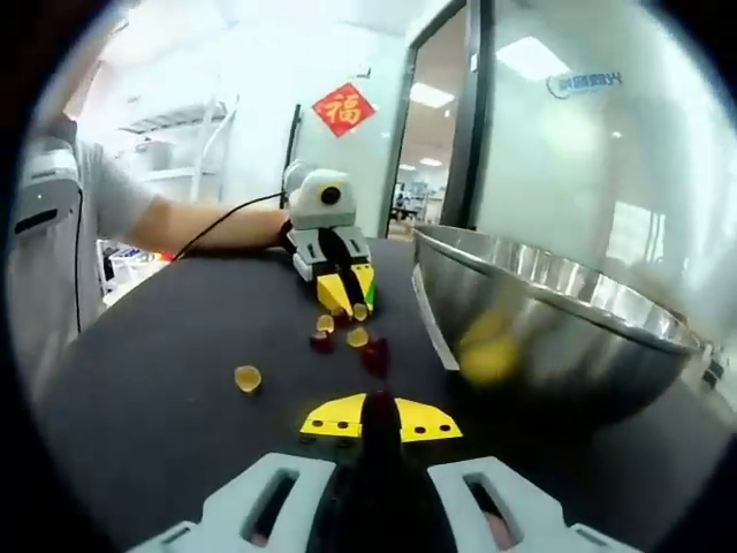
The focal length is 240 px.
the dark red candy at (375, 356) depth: 152 millimeters.
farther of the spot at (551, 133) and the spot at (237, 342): The spot at (551, 133).
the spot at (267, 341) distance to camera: 154 millimeters.
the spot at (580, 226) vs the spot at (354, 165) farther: The spot at (354, 165).
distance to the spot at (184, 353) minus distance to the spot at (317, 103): -1245 millimeters.
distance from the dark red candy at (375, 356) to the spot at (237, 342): 95 millimeters.
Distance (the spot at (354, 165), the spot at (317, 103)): 582 millimeters.
